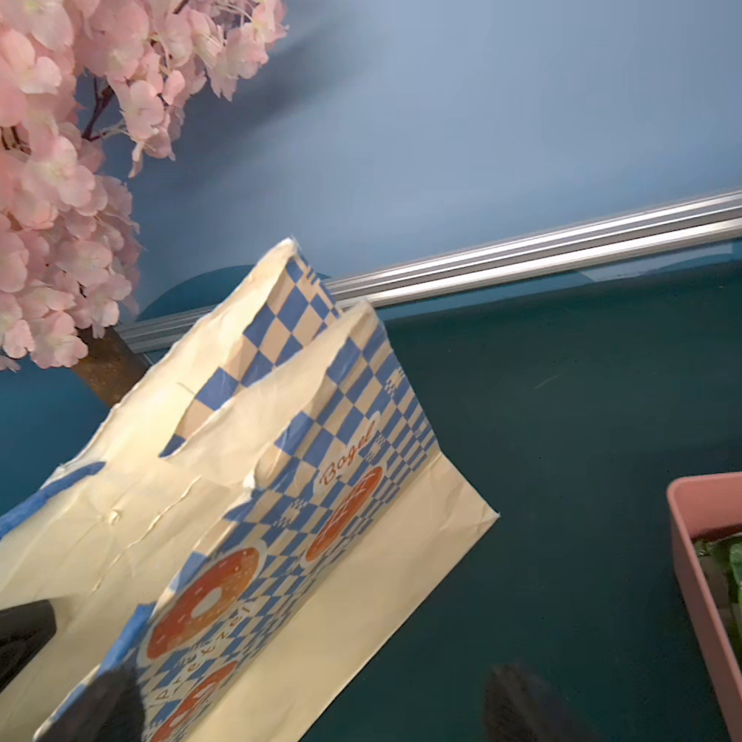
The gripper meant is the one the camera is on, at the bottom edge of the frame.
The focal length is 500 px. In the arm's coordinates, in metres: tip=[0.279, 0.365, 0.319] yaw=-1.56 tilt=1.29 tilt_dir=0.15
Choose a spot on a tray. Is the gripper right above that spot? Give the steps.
Tray: pixel (688, 529)
Going straight down, the gripper lands: below the picture
Gap right in the picture ≈ 0.156 m
Gap up in the picture ≈ 0.161 m
Picture right, in the arm's axes = (cos(yaw), sin(yaw)) = (cos(-1.56), sin(-1.56)) = (0.011, -1.000)
Picture up, in the arm's axes = (-sin(yaw), cos(yaw)) = (1.000, 0.011)
Move = gap right × picture right + gap up × picture up = 0.156 × (0.011, -1.000) + 0.161 × (1.000, 0.011) = (0.163, -0.154) m
Target = tip + move = (0.279, 0.365) + (0.163, -0.154) = (0.442, 0.211) m
Length of the move = √(0.163² + (-0.154)²) = 0.224 m
Lined up (within 0.02 m)? 0.224 ≥ 0.02, so no
